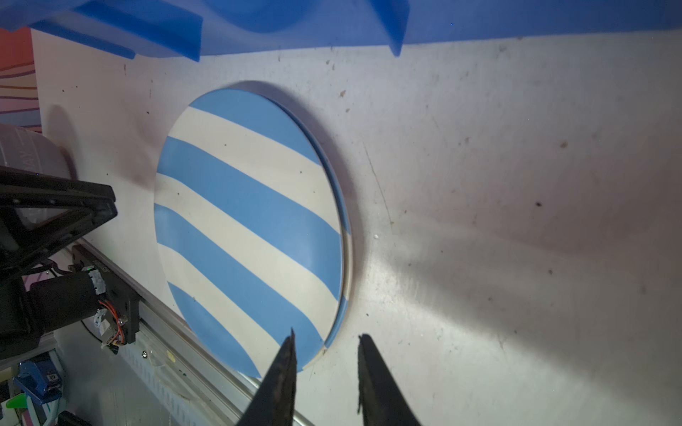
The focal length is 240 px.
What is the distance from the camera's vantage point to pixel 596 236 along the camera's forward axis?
0.09 m

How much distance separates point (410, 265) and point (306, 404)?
0.14 meters

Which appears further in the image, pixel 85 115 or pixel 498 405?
pixel 85 115

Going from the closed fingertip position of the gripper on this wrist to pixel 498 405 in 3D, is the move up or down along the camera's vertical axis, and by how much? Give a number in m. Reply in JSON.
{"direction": "down", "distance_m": 0.039}

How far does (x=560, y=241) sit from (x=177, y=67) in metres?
0.28

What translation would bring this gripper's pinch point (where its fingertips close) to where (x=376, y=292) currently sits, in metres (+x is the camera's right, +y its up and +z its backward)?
(0.030, 0.005, -0.048)

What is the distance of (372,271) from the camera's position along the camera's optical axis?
0.14 m

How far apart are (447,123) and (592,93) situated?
4.8cm

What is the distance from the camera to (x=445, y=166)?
0.12m

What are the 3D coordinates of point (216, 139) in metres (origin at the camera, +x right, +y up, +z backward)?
(-0.084, 0.051, -0.179)

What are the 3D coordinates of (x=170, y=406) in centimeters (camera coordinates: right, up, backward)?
(-19.2, -22.3, -29.1)

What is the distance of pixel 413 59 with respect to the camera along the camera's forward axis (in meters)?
0.12

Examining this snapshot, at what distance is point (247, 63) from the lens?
6.60 inches

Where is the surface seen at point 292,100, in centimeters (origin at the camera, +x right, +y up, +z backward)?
(-2.3, 6.7, -15.3)

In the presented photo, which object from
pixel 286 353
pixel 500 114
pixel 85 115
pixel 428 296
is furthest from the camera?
pixel 85 115

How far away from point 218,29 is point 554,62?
6.29 inches

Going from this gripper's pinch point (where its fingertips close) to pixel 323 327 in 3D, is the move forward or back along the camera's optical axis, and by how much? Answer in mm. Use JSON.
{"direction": "forward", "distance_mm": 52}

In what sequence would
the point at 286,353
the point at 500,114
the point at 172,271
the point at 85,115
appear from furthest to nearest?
the point at 85,115
the point at 172,271
the point at 500,114
the point at 286,353

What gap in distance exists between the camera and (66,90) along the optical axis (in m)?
0.35

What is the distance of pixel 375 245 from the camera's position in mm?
139

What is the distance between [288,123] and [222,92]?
2.35 inches

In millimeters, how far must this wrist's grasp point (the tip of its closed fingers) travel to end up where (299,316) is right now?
67

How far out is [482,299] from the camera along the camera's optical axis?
115 mm

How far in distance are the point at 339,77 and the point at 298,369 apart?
0.576ft

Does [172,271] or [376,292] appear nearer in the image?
[376,292]

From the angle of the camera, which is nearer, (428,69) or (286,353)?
(286,353)

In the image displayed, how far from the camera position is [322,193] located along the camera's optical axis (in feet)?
0.45
